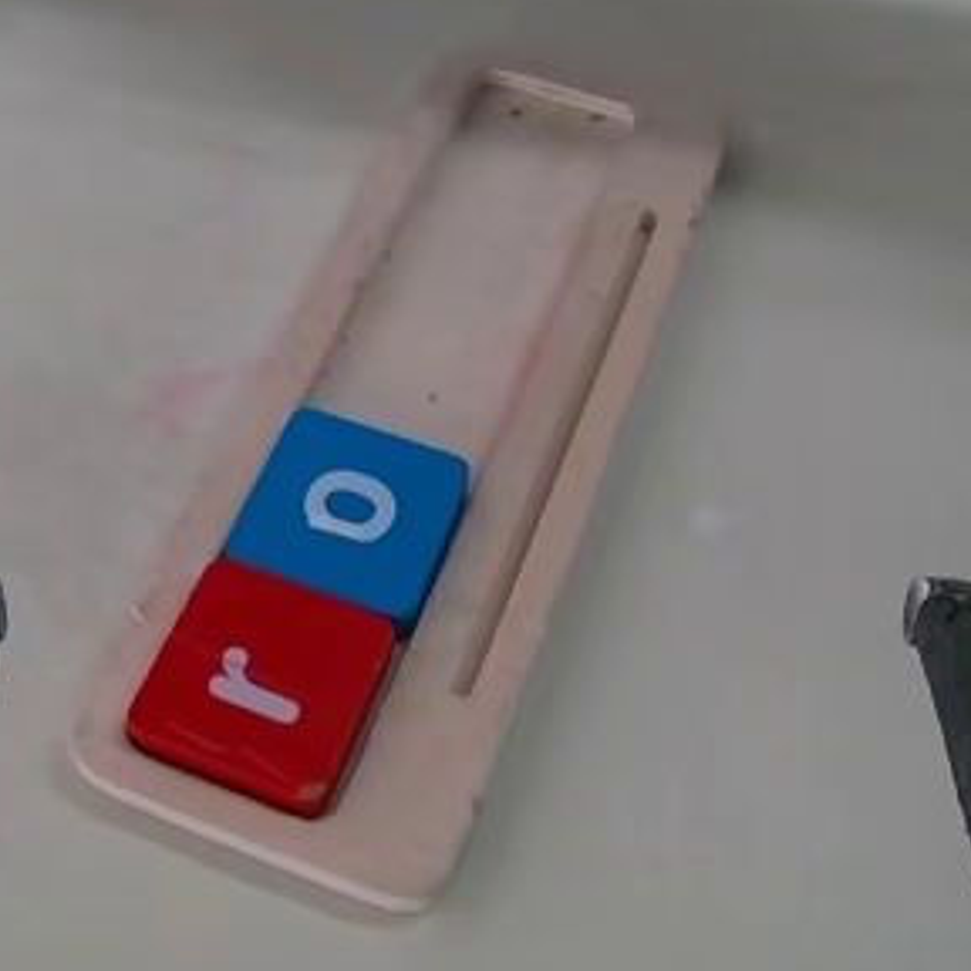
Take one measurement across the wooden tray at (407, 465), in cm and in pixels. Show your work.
Physical size ≈ 6.3 cm
Endpoints: (240, 398), (577, 535)
Size in pixels = √((577 - 240)² + (535 - 398)²) = 364 px
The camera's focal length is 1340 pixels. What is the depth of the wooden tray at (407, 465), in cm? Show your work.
Depth = focal length · physical size / size in pixels = 1340 · 6.3 / 364 = 23.2 cm
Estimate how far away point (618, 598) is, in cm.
21.5
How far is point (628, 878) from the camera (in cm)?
19.2
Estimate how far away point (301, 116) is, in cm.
27.2
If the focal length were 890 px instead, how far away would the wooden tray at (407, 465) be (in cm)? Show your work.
Depth = focal length · physical size / size in pixels = 890 · 6.3 / 364 = 15.4 cm
